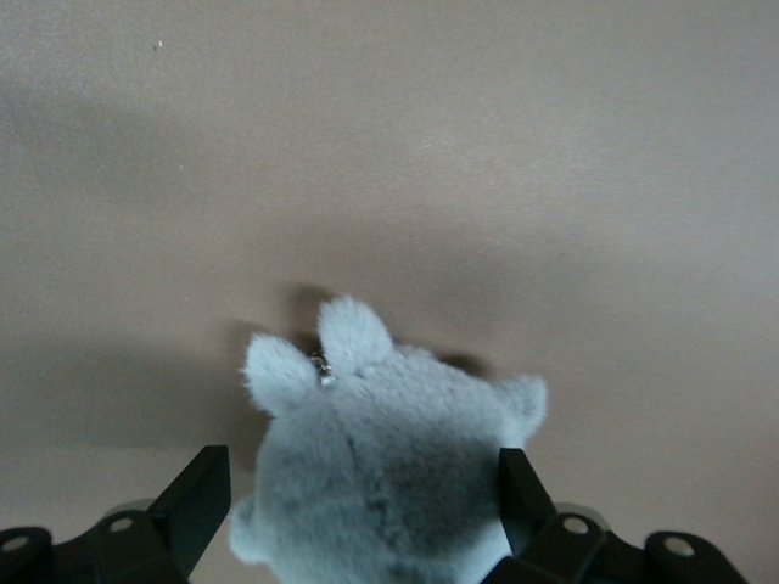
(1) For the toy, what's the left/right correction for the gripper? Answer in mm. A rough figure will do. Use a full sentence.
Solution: The lateral move that lines the hand up with the toy is 6 mm right.
